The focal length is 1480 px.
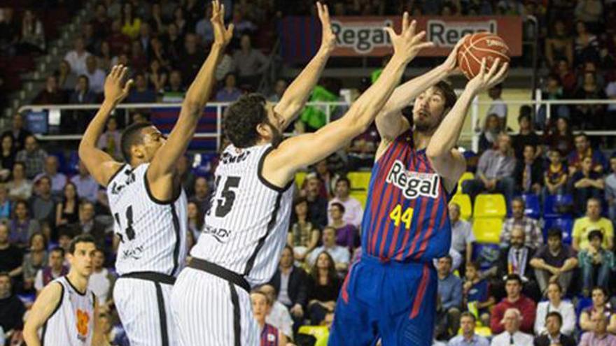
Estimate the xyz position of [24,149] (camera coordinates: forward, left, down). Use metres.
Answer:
(23.69, 4.52, -0.37)

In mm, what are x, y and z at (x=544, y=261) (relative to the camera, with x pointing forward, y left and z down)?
(19391, -3087, 1152)

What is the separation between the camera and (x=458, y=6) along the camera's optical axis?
25750 mm

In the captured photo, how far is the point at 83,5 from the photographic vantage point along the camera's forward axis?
29.5 meters

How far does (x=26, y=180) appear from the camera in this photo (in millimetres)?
23141

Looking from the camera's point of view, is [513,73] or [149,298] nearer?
[149,298]

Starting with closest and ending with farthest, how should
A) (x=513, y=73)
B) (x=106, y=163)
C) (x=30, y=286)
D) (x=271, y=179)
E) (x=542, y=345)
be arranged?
1. (x=271, y=179)
2. (x=106, y=163)
3. (x=542, y=345)
4. (x=30, y=286)
5. (x=513, y=73)

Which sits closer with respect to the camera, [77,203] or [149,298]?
[149,298]

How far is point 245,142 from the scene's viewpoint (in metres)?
9.88

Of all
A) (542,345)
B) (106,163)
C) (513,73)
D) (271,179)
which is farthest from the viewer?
(513,73)

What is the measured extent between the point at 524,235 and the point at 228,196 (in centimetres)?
1064

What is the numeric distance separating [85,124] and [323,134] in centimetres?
1578

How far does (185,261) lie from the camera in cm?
1178

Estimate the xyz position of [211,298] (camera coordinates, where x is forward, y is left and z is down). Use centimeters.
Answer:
(981, 64, 83)

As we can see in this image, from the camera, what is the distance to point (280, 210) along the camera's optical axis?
32.3ft

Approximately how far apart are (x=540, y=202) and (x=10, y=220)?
778 centimetres

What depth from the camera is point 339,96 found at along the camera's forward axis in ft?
80.4

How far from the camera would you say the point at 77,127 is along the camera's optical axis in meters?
24.8

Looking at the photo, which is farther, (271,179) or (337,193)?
(337,193)

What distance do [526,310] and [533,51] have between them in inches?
334

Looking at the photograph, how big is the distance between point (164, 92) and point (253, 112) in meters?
15.4

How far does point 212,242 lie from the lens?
32.6 ft

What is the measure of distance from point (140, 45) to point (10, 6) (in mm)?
3992
